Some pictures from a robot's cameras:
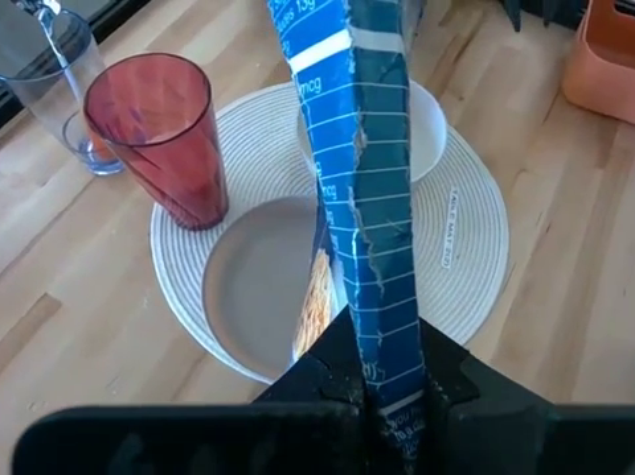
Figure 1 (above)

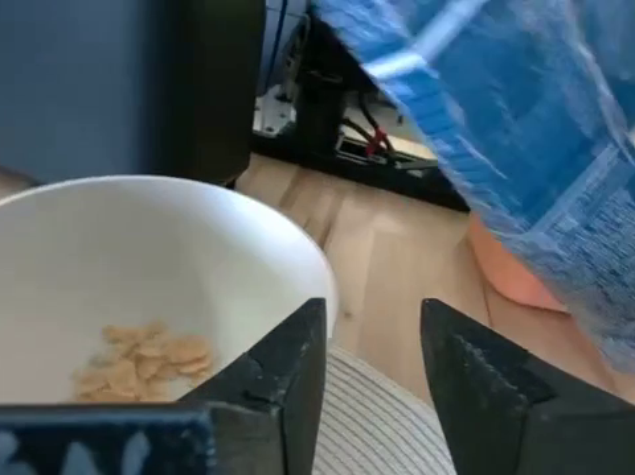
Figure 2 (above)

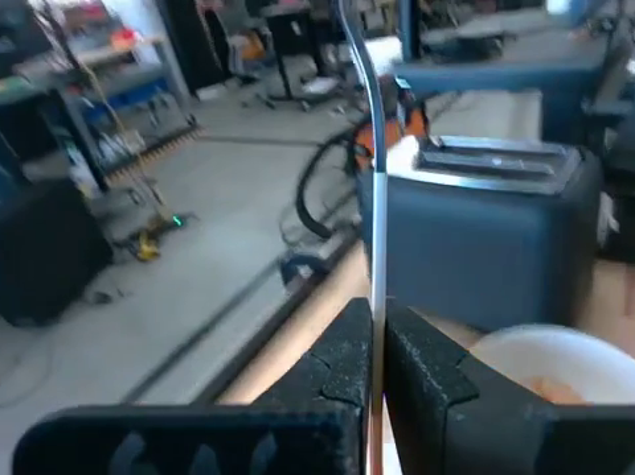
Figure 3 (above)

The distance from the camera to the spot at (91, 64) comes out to 403.9 centimeters.
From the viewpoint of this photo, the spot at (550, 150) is 41.1 centimeters away.
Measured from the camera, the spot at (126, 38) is 462.0 centimeters away.
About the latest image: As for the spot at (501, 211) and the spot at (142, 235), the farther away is the spot at (142, 235).
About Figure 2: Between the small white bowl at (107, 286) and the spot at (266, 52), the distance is 31.8 centimeters.
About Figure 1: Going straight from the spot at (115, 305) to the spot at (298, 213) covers 19.7 centimeters.
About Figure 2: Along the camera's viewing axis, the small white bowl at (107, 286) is 18.0 centimeters out.
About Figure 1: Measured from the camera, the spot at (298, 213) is 44.8 centimeters away.
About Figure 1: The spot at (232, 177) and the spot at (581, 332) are 38.8 centimeters apart.
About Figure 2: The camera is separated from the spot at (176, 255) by 19.0 centimeters.
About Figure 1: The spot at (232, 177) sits 47.3 centimeters from the camera.
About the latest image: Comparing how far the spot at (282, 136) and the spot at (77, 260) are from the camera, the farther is the spot at (282, 136).
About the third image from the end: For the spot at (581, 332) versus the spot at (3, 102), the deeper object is the spot at (3, 102).
